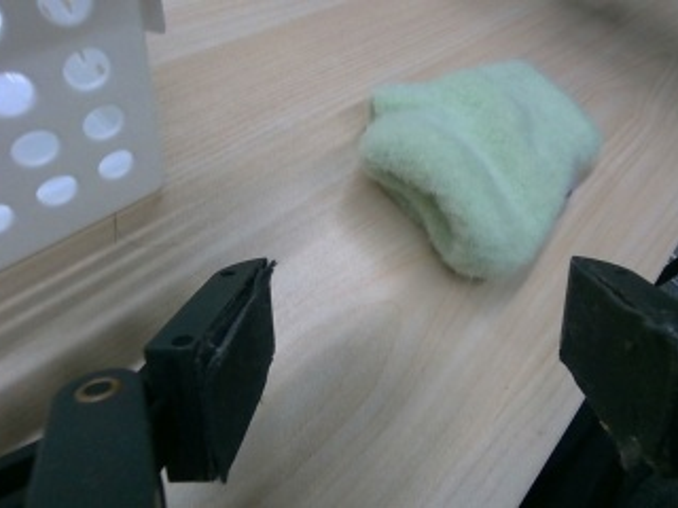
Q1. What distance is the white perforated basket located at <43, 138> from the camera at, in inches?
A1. Approx. 4.1in.

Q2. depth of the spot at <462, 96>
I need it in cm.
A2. Approx. 16.8cm.

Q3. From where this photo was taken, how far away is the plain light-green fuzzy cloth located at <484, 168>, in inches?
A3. Approx. 5.8in.

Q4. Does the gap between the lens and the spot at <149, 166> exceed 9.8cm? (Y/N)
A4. Y.

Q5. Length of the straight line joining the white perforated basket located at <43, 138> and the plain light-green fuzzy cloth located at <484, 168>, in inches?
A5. Approx. 4.7in.

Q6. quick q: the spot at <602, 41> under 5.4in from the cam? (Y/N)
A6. N.

